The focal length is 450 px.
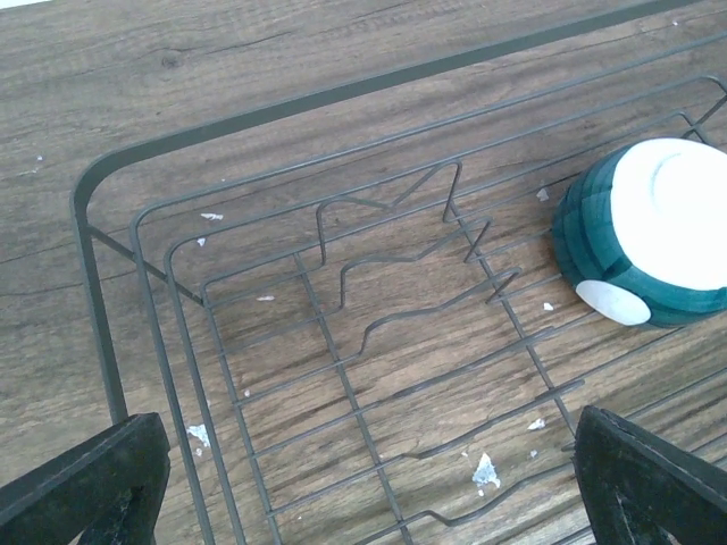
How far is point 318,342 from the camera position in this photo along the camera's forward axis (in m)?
0.276

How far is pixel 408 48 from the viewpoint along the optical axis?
36.4 centimetres

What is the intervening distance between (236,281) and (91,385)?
10.3cm

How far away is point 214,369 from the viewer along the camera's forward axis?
0.875 feet

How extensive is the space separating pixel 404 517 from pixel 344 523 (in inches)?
1.31

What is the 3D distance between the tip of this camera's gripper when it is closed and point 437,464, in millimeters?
179

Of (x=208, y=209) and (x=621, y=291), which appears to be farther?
(x=208, y=209)

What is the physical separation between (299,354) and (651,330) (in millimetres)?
228

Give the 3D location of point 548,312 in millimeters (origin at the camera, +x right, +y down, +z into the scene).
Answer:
(117, 24, 289)

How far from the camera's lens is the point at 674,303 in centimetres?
23.1

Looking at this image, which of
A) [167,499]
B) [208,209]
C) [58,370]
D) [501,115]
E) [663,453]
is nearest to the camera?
[663,453]

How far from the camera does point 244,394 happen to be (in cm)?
26.3

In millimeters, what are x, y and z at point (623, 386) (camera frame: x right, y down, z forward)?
(158, 69, 274)

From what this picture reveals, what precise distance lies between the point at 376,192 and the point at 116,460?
0.853 ft

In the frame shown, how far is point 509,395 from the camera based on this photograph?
0.269 metres

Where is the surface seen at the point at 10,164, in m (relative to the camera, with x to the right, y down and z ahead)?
(-0.252, -0.079, 0.310)

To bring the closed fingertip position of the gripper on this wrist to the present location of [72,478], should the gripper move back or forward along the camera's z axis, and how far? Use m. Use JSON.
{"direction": "back", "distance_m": 0.029}

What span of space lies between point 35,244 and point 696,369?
0.436 meters

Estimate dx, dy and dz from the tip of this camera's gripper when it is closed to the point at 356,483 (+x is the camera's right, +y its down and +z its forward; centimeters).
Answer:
(-0.7, 8.1, 15.4)

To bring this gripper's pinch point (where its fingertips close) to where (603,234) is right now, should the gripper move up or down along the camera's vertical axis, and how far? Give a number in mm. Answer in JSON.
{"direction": "up", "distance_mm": 57}

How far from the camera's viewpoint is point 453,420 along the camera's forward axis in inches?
10.36

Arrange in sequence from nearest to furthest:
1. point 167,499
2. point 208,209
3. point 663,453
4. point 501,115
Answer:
point 663,453 < point 167,499 < point 208,209 < point 501,115

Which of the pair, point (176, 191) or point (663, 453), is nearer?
point (663, 453)

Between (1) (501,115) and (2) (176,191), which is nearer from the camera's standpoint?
(2) (176,191)

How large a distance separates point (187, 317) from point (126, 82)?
0.655 ft

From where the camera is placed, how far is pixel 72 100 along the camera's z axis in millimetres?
331

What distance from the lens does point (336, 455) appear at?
25.3 centimetres
